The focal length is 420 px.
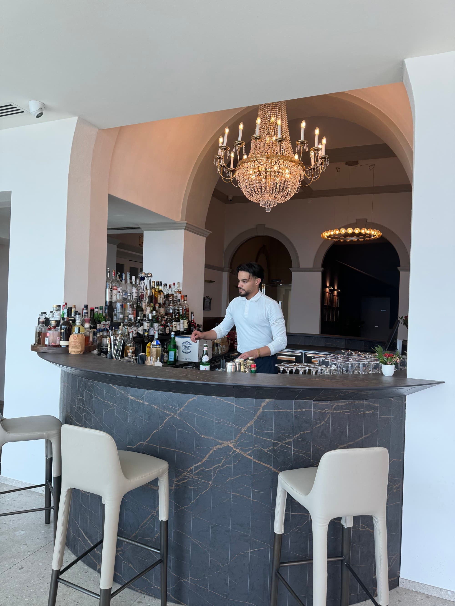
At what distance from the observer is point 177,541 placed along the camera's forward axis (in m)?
2.20

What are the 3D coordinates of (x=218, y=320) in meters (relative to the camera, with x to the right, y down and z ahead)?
(-0.23, 0.42, 10.09)

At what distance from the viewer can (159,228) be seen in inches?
203

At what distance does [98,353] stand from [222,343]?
1.77 m

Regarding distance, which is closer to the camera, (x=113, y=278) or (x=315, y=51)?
(x=315, y=51)

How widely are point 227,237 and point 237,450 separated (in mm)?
8946

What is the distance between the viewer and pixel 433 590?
7.63 feet

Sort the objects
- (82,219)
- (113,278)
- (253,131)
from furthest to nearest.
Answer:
(253,131) > (113,278) > (82,219)

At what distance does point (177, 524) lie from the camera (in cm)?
220

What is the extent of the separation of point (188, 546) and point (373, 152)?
773cm

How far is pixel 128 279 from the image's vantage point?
408 centimetres

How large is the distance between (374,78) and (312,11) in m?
0.76

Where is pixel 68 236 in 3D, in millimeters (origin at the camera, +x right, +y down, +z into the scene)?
(-1291, -539, 3395)

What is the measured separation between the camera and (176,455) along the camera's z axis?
2.21 meters

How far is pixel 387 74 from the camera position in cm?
254

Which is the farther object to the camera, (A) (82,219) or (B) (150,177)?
(B) (150,177)

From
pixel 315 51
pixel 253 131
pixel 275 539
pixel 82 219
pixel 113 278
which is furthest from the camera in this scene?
pixel 253 131

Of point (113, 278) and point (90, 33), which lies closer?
point (90, 33)

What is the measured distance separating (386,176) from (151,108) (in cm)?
719

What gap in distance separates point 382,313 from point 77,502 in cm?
1341

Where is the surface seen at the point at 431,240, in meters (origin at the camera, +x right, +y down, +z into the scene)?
(1.17, -0.36, 2.39)

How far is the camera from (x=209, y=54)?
239 centimetres

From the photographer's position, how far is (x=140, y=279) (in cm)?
431
